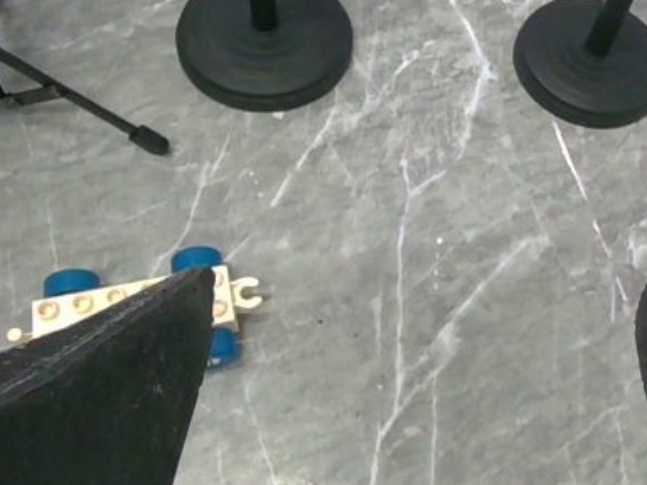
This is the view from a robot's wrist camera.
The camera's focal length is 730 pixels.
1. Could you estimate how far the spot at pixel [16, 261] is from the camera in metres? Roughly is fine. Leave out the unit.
0.44
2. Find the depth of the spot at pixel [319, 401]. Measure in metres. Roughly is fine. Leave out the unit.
0.40
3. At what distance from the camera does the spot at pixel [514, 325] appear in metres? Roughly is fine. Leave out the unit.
0.41
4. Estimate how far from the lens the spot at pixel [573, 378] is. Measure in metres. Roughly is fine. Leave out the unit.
0.40
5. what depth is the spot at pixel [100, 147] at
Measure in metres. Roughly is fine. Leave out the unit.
0.47
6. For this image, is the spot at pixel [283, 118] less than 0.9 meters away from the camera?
yes
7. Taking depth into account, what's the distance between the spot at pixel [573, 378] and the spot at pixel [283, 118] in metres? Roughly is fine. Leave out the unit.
0.24
